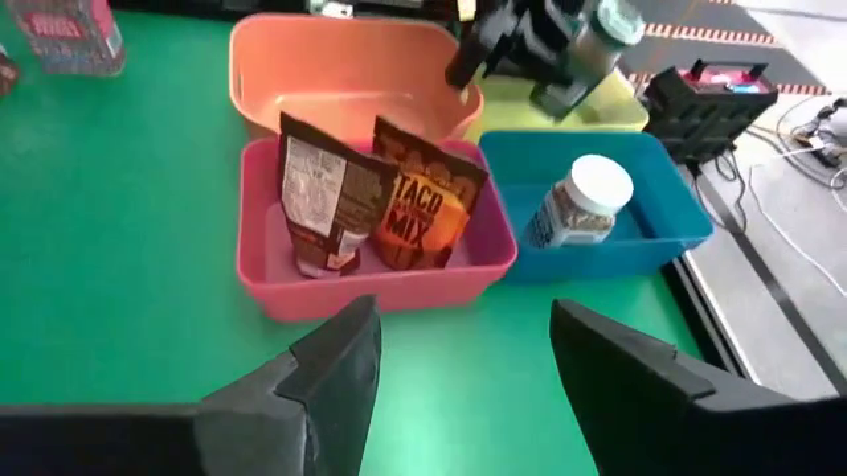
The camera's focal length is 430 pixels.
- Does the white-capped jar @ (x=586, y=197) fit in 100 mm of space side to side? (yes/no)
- Yes
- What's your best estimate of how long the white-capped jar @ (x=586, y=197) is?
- Approximately 73 mm.
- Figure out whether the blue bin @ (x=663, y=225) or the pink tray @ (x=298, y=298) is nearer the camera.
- The pink tray, I think.
